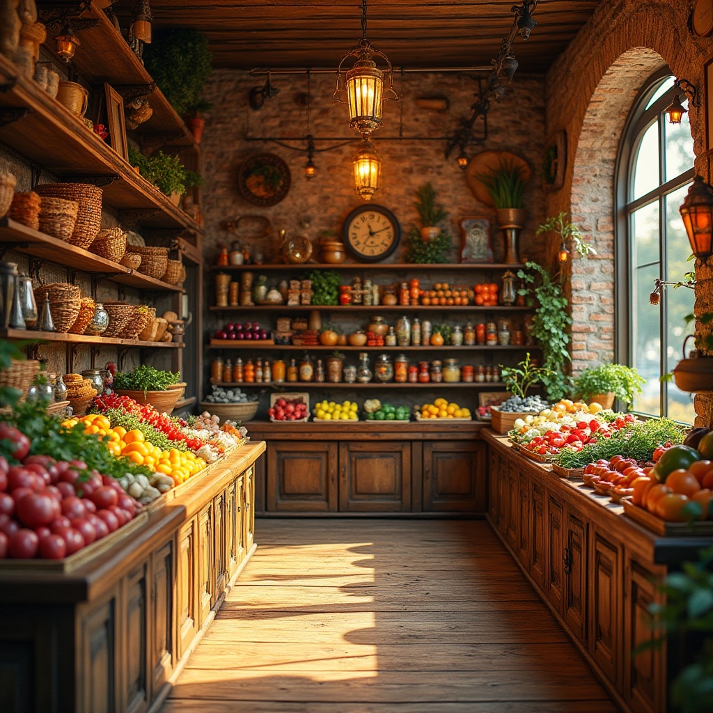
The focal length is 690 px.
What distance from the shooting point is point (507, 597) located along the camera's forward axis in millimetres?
4344

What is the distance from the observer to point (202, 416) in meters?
5.69

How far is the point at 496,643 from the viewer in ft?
12.0

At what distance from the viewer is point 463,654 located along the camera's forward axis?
350 cm

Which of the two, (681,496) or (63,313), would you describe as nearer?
(681,496)

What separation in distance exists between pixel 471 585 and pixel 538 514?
25.7 inches

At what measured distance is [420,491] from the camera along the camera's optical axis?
6.49 m

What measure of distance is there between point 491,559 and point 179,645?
8.73ft

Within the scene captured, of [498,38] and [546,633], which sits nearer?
[546,633]

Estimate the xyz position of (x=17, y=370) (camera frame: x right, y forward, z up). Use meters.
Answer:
(-1.49, 3.04, -0.06)

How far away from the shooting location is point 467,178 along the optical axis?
23.1 ft

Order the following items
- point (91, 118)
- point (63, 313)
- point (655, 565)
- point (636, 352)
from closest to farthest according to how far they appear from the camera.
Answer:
point (655, 565)
point (63, 313)
point (91, 118)
point (636, 352)

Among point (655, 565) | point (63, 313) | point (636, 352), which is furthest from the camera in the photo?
point (636, 352)

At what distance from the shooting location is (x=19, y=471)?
7.88 feet

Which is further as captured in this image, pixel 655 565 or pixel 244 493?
pixel 244 493

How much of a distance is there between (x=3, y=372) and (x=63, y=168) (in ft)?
5.37

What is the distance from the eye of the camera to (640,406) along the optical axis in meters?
5.79

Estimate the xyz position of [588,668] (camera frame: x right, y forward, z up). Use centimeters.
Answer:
(111, 334, -150)

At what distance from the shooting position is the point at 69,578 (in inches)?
83.4

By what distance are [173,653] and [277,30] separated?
506cm

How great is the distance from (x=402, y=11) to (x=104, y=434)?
415 centimetres

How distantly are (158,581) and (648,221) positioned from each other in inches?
182

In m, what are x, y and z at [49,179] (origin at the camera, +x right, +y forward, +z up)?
(-1.84, 4.18, 1.07)
